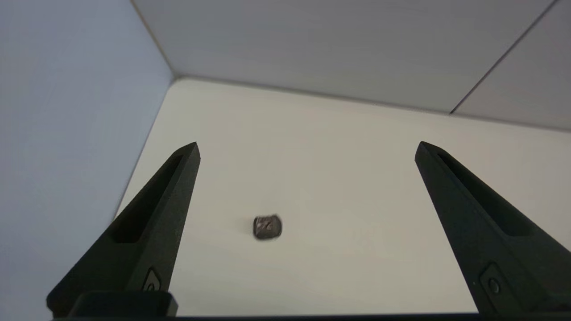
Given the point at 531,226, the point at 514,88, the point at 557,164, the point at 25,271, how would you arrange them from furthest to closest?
the point at 557,164
the point at 514,88
the point at 25,271
the point at 531,226

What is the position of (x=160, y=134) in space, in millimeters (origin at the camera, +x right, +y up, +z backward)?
(-180, 41, -400)

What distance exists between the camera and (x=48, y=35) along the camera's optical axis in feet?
0.751

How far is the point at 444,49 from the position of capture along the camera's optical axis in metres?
0.305

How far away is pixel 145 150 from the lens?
1.280ft

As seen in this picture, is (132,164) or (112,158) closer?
(112,158)

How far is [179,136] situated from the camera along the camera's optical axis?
39.9cm

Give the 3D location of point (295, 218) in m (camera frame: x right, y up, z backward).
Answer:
(0.006, -0.066, -0.350)

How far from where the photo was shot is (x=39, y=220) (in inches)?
9.92

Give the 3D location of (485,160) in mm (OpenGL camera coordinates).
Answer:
(257, 5, -375)

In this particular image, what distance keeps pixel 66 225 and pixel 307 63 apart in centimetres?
31.9

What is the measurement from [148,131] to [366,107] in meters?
0.306

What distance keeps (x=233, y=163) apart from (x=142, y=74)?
158mm

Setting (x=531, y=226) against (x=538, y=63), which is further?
(x=538, y=63)

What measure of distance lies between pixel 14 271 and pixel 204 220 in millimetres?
171

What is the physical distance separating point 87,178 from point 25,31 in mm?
144

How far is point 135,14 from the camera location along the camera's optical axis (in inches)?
12.66

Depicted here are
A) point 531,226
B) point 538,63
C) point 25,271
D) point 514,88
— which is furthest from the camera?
point 514,88

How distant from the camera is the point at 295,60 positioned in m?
0.362

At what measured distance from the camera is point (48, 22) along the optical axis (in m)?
0.227

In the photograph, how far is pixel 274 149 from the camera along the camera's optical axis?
1.273ft

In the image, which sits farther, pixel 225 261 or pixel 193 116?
pixel 193 116

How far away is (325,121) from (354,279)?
0.681ft
